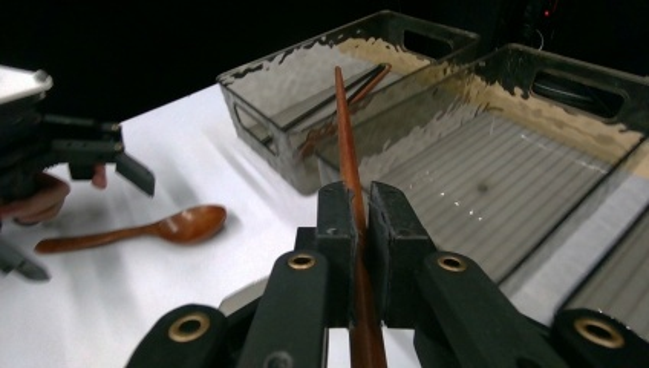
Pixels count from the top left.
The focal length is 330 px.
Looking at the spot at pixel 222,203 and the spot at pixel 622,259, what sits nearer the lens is the spot at pixel 622,259.
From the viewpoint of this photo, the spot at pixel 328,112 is 42.2 centimeters away.
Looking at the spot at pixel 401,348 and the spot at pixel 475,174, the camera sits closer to the spot at pixel 401,348.
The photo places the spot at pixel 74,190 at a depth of 37.2 centimeters.
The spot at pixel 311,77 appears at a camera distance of 44.0 centimeters.
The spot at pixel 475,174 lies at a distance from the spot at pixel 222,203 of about 24.9 centimeters.
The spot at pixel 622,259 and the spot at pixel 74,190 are 51.9 centimeters apart.
